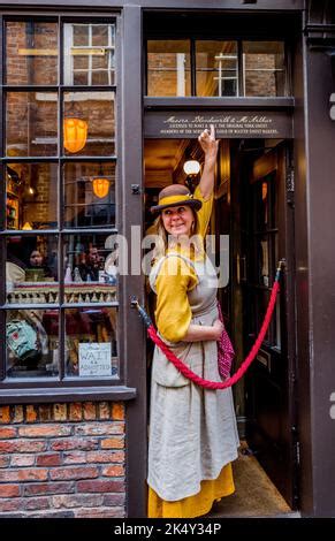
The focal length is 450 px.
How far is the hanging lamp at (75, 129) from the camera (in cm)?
312.1
